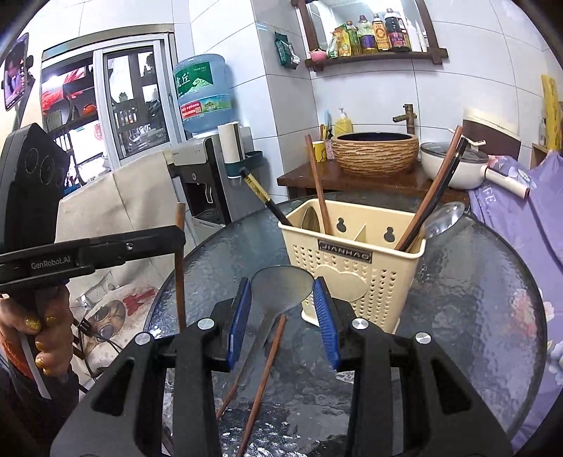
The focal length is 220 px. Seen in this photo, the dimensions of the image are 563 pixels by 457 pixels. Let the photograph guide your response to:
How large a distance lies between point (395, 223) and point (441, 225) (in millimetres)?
64

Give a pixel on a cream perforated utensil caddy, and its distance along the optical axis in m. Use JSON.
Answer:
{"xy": [355, 267], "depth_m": 0.182}

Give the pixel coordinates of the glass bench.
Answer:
(475, 299)

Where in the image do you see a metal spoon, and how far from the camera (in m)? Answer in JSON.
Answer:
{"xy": [282, 287], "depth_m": 0.130}

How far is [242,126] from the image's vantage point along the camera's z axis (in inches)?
39.59

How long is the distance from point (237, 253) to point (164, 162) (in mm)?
830

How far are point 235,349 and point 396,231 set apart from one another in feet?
0.655

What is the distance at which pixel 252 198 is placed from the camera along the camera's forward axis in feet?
3.593

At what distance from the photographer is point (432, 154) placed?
0.563 metres

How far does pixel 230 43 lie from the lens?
0.769m

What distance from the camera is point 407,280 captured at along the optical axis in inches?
6.07

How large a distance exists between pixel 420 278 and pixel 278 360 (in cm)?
26.0

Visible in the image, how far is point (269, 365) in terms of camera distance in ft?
0.745

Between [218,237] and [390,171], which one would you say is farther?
[390,171]

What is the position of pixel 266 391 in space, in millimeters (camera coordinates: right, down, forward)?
(-17, 191, 198)

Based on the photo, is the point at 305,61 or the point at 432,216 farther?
the point at 305,61

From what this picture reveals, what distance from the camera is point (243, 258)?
1.485ft

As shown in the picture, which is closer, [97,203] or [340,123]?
[97,203]

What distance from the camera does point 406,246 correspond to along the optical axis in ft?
0.620

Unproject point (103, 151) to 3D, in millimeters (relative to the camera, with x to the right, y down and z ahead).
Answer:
(-866, -368, 745)
